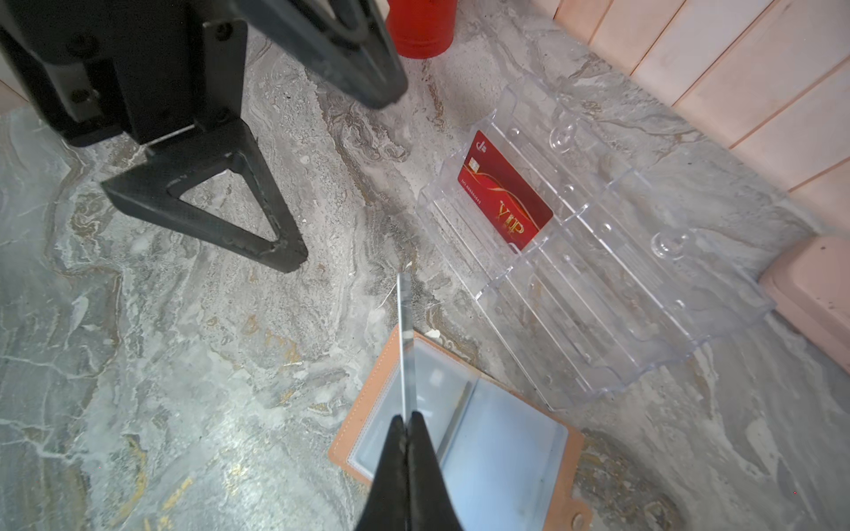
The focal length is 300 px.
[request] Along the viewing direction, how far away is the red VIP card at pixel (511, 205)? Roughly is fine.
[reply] Approximately 24cm.
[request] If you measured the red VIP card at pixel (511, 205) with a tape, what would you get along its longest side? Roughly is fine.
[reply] About 9cm.
